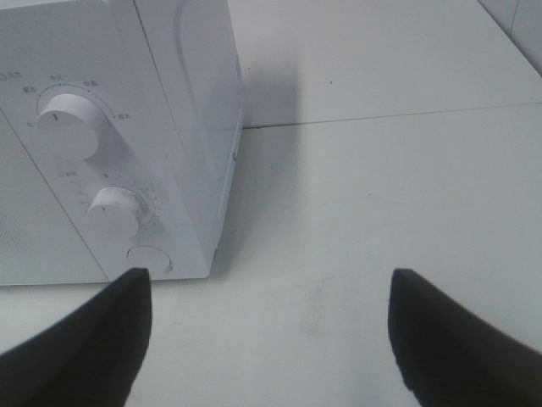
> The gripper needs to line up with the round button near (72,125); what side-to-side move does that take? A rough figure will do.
left by 0.11 metres
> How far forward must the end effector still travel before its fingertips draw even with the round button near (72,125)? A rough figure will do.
0.14 metres
